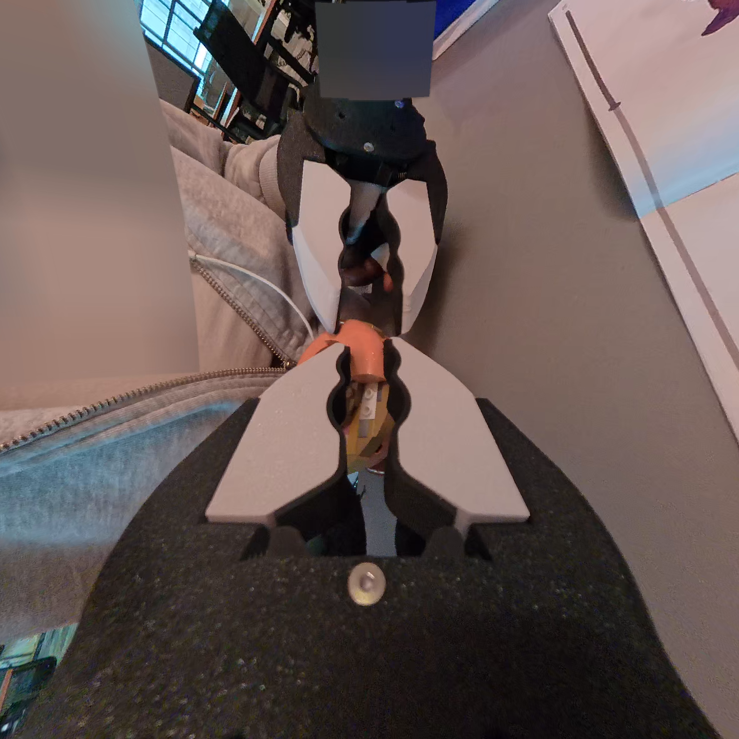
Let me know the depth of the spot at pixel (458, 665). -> 41 mm
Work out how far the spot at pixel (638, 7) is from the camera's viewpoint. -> 169 mm
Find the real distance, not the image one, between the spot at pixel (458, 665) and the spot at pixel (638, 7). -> 300 mm
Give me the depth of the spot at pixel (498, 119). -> 225 mm
